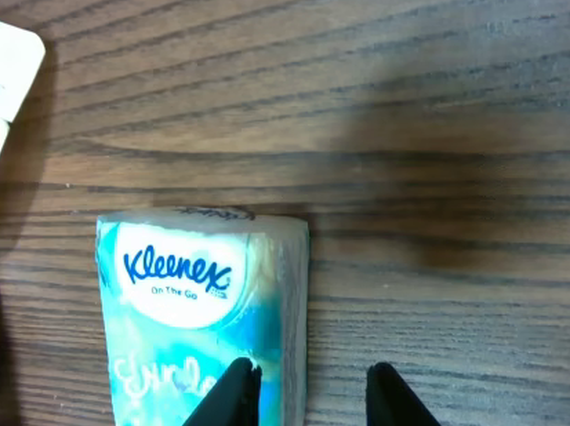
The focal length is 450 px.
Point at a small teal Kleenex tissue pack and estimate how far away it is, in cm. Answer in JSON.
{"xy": [202, 268], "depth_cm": 10.4}
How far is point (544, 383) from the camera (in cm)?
12.0
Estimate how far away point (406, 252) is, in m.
0.122
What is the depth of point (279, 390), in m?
0.109
